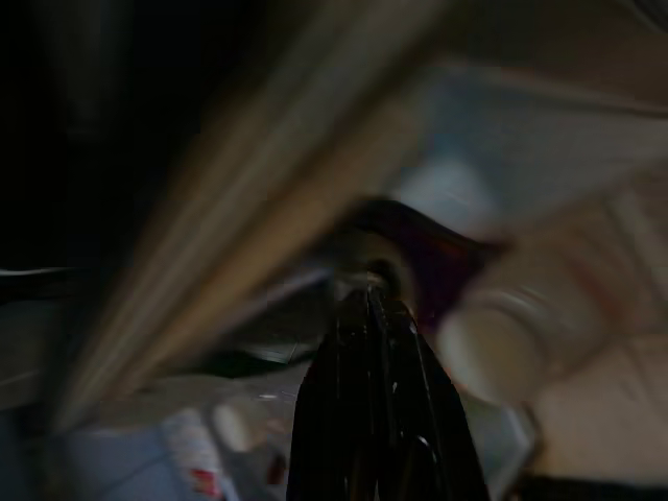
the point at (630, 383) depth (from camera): 80.8 cm
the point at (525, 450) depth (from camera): 85.9 cm
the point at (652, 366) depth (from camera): 78.7 cm
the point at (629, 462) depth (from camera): 82.5 cm
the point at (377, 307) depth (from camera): 9.5 cm
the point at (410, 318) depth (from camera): 9.2 cm
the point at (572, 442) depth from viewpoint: 87.1 cm
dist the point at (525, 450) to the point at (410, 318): 94.2 cm
